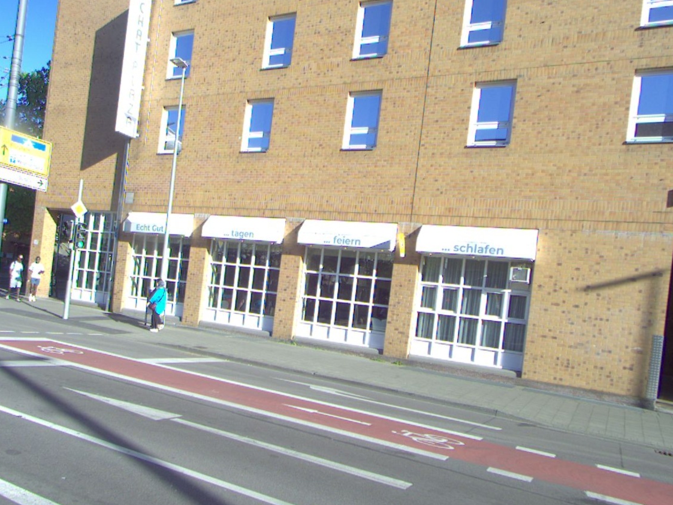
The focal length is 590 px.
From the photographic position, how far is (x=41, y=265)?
2296 cm

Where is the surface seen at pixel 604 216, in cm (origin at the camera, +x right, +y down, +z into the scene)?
(664, -82, 1577)

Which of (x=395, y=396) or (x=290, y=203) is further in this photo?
(x=290, y=203)

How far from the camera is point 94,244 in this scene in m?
27.3

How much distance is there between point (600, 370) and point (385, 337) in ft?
18.8

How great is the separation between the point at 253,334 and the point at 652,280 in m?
11.4

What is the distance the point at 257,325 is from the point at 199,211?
15.2 feet

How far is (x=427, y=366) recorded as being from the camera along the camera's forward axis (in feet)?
56.0

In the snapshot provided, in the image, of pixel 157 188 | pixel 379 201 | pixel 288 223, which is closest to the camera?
pixel 379 201

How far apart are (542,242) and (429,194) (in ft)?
11.0

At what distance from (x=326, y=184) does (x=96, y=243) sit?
10.6m

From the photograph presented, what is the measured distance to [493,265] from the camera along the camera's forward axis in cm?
1713

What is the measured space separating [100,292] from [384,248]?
16253 mm

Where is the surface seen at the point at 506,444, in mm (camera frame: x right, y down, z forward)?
(2438, 2685, 8746)

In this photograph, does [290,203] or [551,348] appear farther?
[290,203]

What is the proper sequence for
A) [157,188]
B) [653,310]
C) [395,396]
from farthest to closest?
[157,188] → [653,310] → [395,396]

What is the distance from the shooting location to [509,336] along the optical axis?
16.7 metres

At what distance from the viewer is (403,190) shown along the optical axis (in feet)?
59.3

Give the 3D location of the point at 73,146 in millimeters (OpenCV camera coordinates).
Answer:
(-11237, -4394, 24555)

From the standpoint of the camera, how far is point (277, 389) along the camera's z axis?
1060 cm

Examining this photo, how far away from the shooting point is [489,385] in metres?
15.2

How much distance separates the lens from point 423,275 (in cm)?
1799

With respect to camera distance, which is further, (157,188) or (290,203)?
(157,188)
